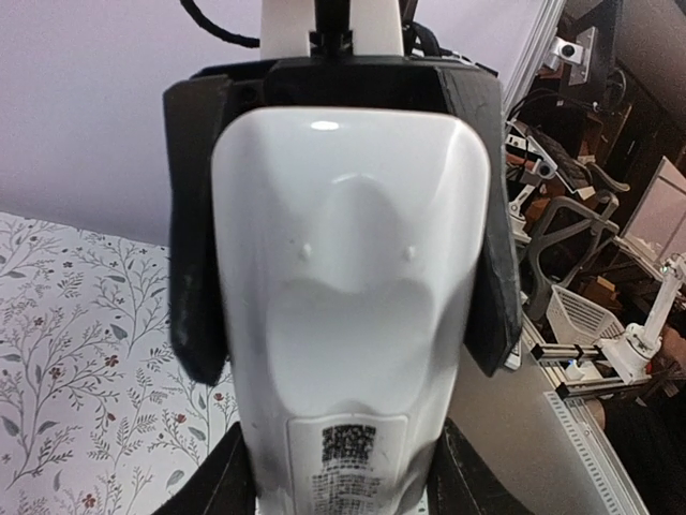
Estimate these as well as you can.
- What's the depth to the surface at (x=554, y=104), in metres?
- About 0.641 m.
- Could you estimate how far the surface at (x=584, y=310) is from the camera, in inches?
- About 43.8 in.
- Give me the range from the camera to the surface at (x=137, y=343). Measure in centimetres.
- About 41.3 cm.
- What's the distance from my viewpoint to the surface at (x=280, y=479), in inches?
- About 2.8 in.
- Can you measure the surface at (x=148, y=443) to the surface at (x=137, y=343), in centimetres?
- About 14.3 cm.
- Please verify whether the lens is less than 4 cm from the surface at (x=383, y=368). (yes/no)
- No.
